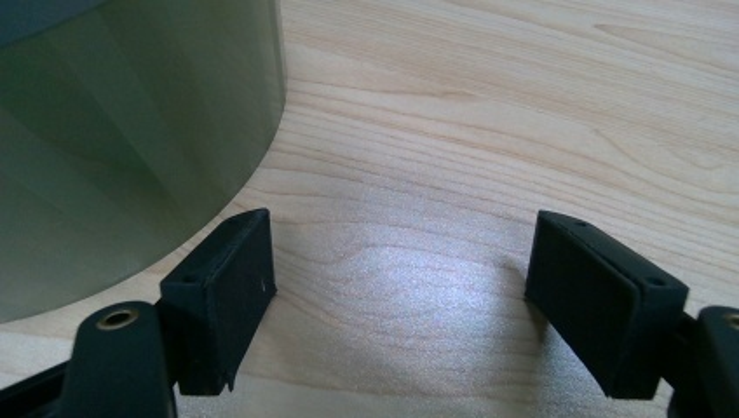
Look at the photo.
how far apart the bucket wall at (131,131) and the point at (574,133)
132 mm
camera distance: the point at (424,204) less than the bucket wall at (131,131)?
No
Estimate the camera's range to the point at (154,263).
102 mm
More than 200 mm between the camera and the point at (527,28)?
No
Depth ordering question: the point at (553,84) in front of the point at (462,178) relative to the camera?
No
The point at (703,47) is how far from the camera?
153 mm
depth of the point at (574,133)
131 mm
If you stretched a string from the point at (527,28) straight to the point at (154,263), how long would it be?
165 mm
